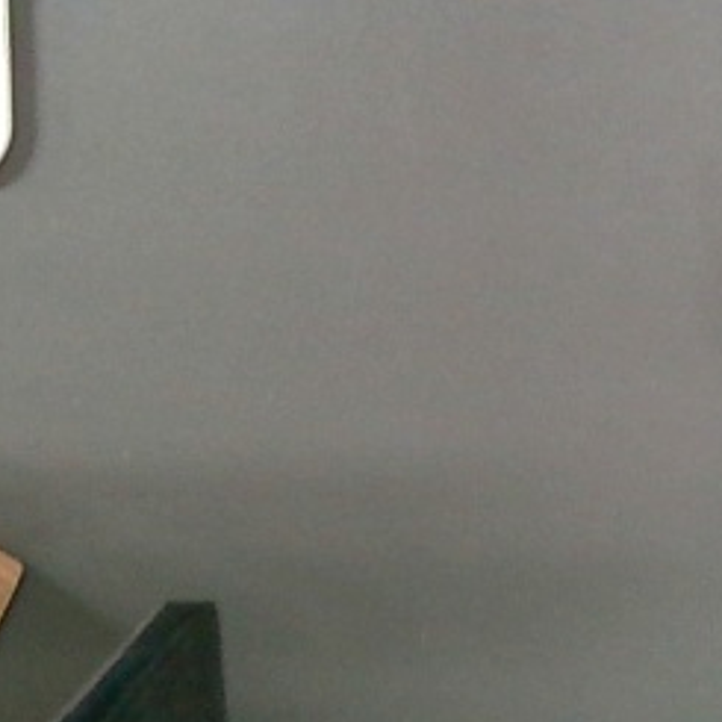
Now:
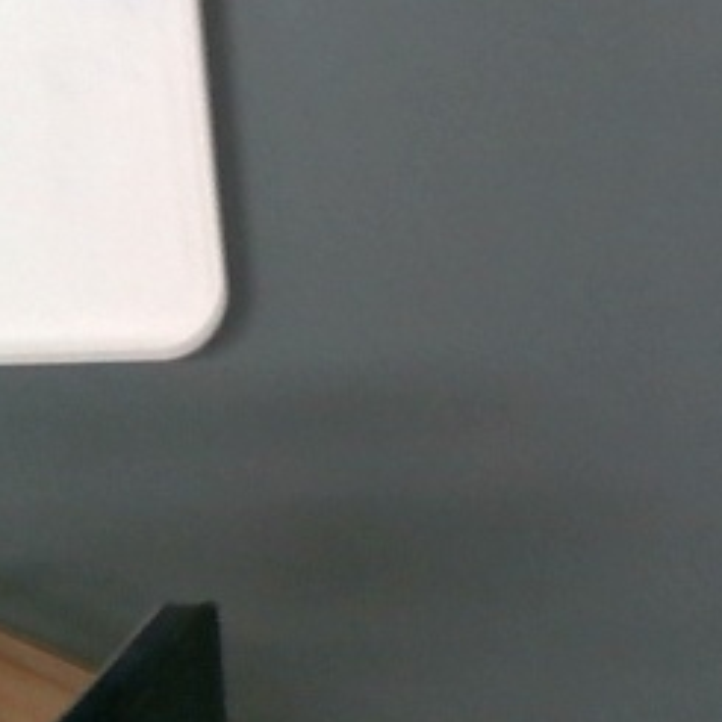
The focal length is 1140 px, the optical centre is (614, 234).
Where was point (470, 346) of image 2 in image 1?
[227, 199]
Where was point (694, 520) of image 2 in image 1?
[417, 368]
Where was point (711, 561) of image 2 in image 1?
[432, 407]
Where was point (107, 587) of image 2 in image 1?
out of view
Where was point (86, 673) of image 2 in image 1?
out of view
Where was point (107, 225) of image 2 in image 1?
out of view
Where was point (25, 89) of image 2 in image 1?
out of view
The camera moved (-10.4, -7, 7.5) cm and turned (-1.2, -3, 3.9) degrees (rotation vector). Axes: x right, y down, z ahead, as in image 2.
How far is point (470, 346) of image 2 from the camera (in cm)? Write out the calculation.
Same point in image 1: (227, 199)
Lens distortion: small
Corrected for the turn = (227, 199) rotated by (1.2, 3, -3.9) degrees = (290, 200)
Disparity in x = 290 − 470 = -180 px
Pixels from centre = 290 − 614 = -324 px
Depth = (focal length × move right − pixels from centre × move ahead) / disparity = (1140 × (-10.4) − (-324) × 7.5) / (-180) = (-11856 − (-2430)) / (-180) = -9426 / (-180) = 52.4 cm
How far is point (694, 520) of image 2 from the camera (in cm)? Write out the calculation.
Same point in image 1: (417, 368)
Lens distortion: small
Corrected for the turn = (417, 368) rotated by (1.2, 3, -3.9) degrees = (487, 354)
Disparity in x = 487 − 694 = -207 px
Pixels from centre = 487 − 614 = -127 px
Depth = (focal length × move right − pixels from centre × move ahead) / disparity = (1140 × (-10.4) − (-127) × 7.5) / (-207) = (-11856 − (-952.5)) / (-207) = -10903.5 / (-207) = 52.7 cm
